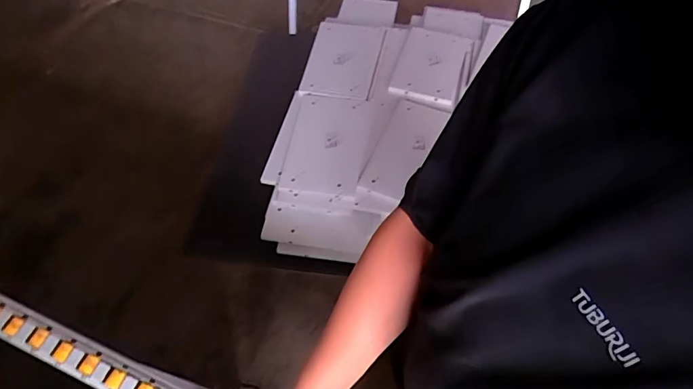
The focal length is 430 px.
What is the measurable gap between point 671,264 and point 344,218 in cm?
105.9

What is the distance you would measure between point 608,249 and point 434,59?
4.509 feet

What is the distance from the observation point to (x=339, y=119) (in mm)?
1384

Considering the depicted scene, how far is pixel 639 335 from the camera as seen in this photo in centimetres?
19.8

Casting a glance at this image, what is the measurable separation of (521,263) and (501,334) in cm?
5.5

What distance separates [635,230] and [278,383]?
1986 mm

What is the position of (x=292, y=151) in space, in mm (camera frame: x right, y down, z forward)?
(-162, -129, 1287)

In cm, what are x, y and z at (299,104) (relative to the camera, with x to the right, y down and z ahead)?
(-15.4, -29.6, 139.9)

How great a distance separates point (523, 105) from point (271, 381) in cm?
194.6

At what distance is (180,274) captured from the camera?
80.95 inches

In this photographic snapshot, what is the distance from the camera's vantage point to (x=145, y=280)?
209.6cm

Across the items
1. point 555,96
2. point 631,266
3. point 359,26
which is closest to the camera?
point 631,266

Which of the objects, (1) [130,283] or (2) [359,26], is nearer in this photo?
(2) [359,26]

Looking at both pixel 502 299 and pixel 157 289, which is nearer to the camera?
pixel 502 299

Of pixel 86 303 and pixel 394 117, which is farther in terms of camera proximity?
pixel 86 303

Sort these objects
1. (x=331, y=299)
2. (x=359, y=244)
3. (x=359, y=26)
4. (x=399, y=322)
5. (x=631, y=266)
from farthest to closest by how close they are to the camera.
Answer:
(x=331, y=299) > (x=359, y=26) > (x=359, y=244) > (x=399, y=322) > (x=631, y=266)

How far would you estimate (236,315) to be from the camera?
1866 millimetres

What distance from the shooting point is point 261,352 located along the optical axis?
190.3 cm

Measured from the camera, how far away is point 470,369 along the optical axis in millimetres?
302

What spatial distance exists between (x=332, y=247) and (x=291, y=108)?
49.0 centimetres

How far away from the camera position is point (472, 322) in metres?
0.294

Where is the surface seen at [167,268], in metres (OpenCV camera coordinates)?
(-0.859, 0.354, 2.057)

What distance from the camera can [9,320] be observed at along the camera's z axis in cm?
69.4
